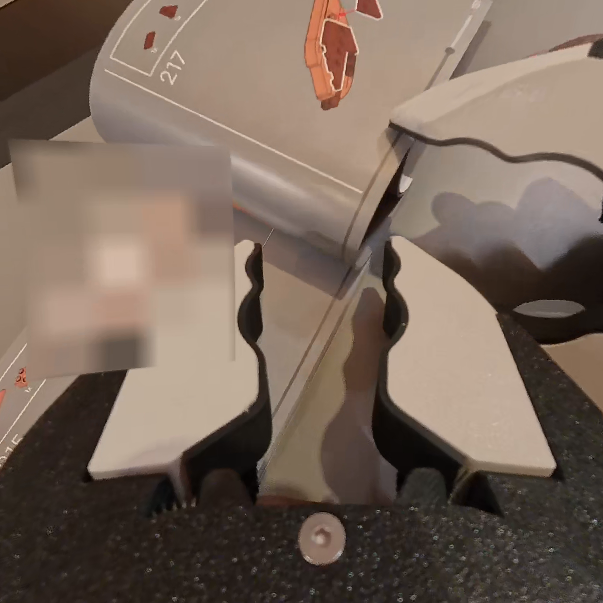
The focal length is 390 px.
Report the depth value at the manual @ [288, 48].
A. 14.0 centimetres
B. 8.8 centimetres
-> A
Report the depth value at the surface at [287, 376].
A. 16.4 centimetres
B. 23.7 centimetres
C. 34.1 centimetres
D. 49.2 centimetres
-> A
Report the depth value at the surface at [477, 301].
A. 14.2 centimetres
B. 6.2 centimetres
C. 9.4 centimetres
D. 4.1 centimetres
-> C
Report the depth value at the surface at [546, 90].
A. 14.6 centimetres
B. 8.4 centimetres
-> B
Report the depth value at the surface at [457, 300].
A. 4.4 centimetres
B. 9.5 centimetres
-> B
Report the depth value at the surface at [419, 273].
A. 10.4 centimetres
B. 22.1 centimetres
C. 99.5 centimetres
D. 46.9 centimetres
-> A
